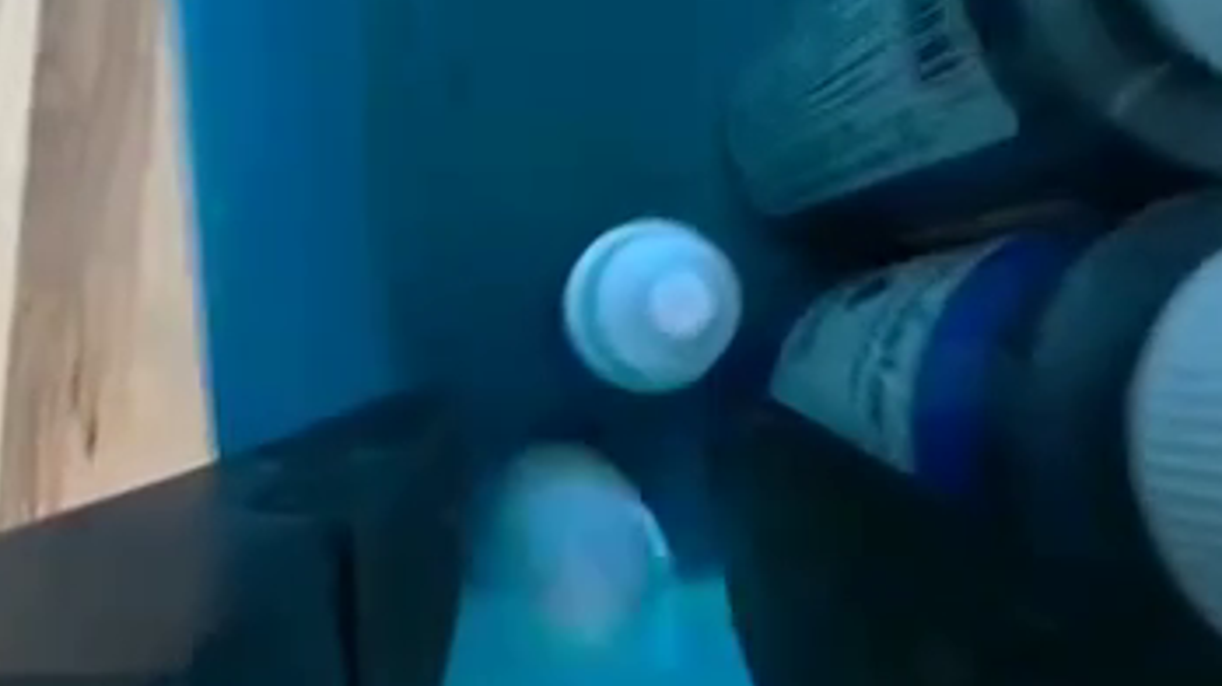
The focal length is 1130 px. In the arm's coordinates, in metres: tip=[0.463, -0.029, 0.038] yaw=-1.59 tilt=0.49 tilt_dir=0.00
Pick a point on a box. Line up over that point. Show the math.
Box: pixel (369, 22)
Where the gripper would land: (575, 420)
Error right in the picture ~ -0.028 m
Error up in the picture ~ 0.052 m
Picture right, in the arm's axes = (cos(yaw), sin(yaw)) = (cos(-1.59), sin(-1.59)) = (-0.019, -1.000)
Picture up, in the arm's axes = (-sin(yaw), cos(yaw)) = (1.000, -0.019)
Move = error right * picture right + error up * picture up = -0.028 * (-0.019, -1.000) + 0.052 * (1.000, -0.019) = (0.053, 0.027) m
Target = tip + move = (0.463, -0.029) + (0.053, 0.027) = (0.516, -0.002) m
Length of the move = sqrt(0.053**2 + 0.027**2) = 0.059 m
Lined up before the move (within 0.02 m)? 0.059 >= 0.02, so no
